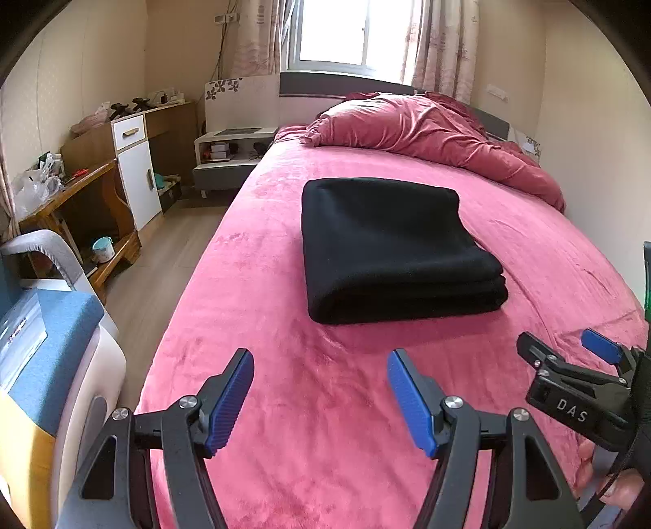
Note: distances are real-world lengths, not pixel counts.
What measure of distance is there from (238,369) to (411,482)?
0.180 metres

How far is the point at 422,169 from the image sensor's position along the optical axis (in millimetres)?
807

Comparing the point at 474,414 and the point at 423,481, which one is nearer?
the point at 474,414

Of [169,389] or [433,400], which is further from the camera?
[169,389]

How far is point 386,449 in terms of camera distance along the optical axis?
0.174 m

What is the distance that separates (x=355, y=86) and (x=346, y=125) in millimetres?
781

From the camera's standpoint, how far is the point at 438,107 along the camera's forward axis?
0.952m

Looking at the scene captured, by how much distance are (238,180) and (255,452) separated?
156.3cm

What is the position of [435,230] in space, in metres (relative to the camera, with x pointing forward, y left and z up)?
(0.315, -0.158, 0.068)

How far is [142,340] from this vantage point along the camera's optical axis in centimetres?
74.9

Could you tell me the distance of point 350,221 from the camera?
30.3 centimetres

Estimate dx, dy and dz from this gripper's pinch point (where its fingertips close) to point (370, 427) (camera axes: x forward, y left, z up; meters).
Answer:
(0.060, -0.044, -0.095)

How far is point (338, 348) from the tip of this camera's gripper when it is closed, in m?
0.129

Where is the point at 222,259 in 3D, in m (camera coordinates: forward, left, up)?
(0.354, 0.147, 0.031)

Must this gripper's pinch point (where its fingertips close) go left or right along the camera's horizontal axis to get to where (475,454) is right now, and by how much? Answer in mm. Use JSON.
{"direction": "right", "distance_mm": 44}

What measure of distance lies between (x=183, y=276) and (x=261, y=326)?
93.5 cm

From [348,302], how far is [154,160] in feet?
6.875

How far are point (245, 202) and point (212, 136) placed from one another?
4.233ft

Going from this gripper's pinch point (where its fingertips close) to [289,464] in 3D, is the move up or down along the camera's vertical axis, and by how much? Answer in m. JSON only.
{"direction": "down", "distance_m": 0.116}

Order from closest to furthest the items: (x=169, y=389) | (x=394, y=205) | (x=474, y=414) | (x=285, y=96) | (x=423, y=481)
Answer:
(x=474, y=414)
(x=423, y=481)
(x=169, y=389)
(x=394, y=205)
(x=285, y=96)

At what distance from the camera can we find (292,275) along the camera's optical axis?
0.332m

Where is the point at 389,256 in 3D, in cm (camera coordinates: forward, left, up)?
(26.0, -7.4, 2.5)

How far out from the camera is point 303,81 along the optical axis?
1.278 meters

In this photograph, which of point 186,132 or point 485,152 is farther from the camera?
point 186,132

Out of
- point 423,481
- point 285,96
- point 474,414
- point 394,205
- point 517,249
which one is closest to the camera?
point 474,414

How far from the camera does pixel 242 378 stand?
0.323 ft

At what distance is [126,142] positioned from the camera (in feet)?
2.776
